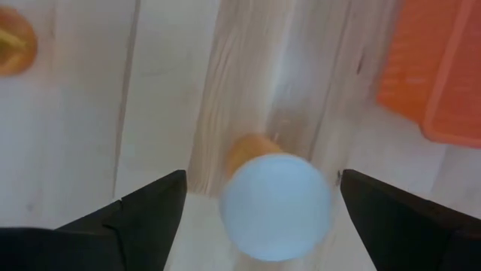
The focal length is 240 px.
<question>With the white cap at <276, 198> as the goal, is the required motion of the orange basket at <430, 87> to the left or to the right in the image?</question>
<answer>Left.</answer>
<question>On screen, must the orange basket at <430, 87> move down or up to reach the white cap at <276, 198>?</question>
<answer>Down.</answer>
